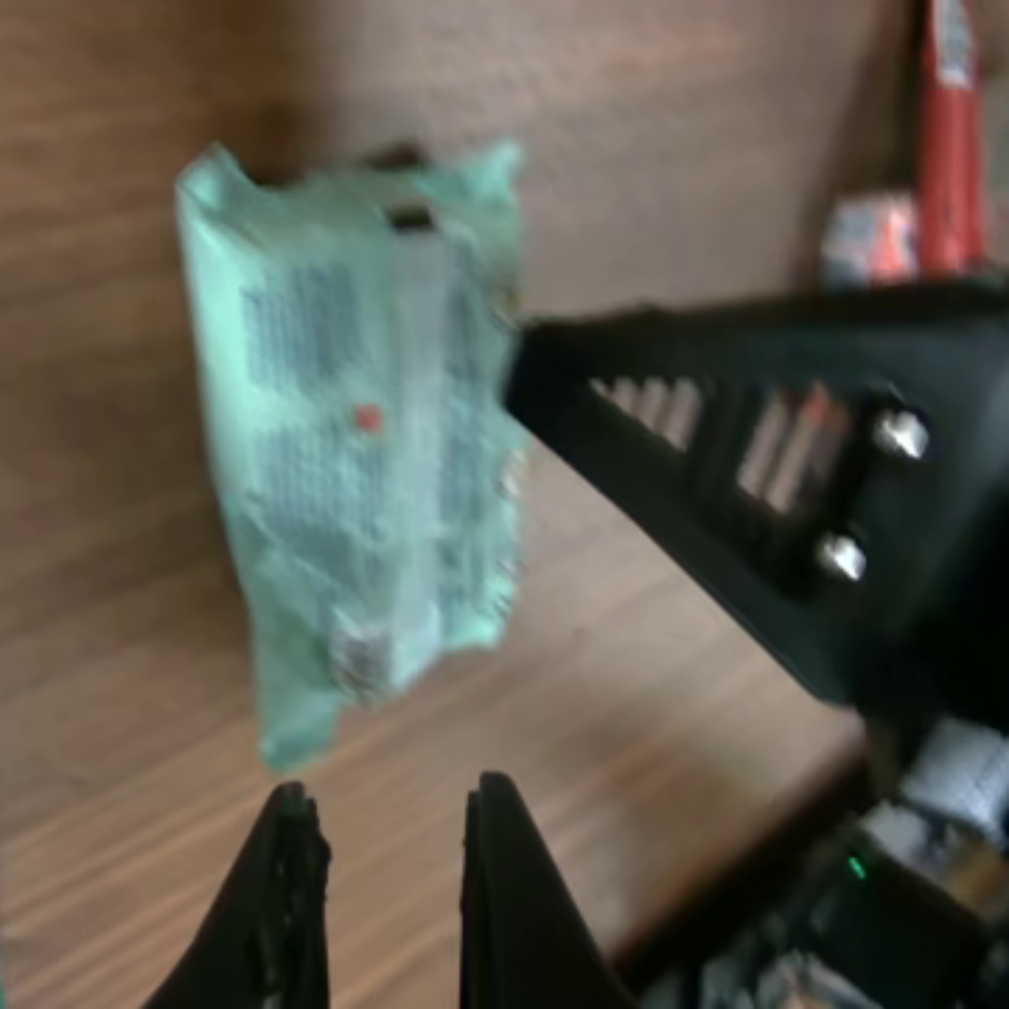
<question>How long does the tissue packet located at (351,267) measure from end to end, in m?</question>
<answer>Roughly 0.109 m</answer>
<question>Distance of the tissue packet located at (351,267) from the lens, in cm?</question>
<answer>Roughly 16.4 cm</answer>
